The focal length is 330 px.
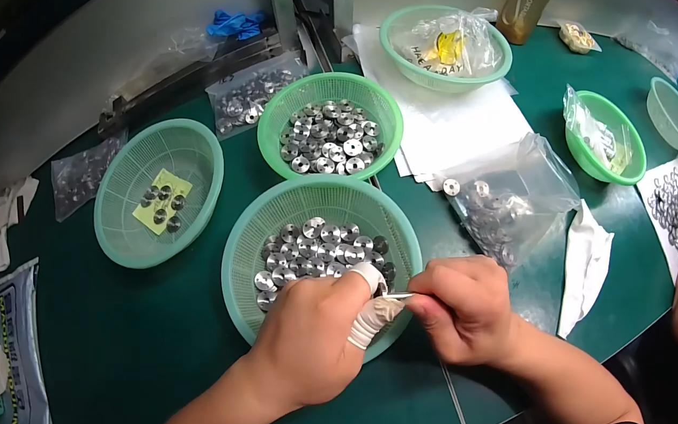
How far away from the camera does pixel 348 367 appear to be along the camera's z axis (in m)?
0.199

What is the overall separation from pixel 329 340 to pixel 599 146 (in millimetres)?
480

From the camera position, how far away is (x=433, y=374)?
1.015 ft

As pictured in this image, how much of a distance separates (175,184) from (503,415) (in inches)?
19.84

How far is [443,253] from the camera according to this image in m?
0.362

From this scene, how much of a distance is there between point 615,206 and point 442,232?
306 mm

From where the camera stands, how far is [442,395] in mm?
301

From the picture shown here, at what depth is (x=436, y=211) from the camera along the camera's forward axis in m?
0.384

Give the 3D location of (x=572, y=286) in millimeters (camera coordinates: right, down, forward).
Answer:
(296, 85, 334)

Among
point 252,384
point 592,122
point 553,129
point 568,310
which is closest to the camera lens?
point 252,384

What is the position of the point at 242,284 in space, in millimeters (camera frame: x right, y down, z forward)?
(-100, 72, 321)

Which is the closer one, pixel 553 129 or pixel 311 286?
pixel 311 286

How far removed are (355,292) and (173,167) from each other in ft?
1.132

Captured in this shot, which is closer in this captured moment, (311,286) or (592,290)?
(311,286)

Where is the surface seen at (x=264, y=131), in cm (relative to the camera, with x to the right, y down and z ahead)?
(-8.8, -9.6, 37.4)

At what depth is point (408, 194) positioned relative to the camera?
0.392 metres

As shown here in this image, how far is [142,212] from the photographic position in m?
0.397

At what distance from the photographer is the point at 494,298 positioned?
20.6cm

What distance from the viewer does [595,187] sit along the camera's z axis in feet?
1.338

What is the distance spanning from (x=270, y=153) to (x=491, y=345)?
0.298m

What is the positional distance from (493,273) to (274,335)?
0.164 m

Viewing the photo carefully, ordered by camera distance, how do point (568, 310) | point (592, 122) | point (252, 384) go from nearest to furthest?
1. point (252, 384)
2. point (568, 310)
3. point (592, 122)

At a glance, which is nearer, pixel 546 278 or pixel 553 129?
pixel 546 278
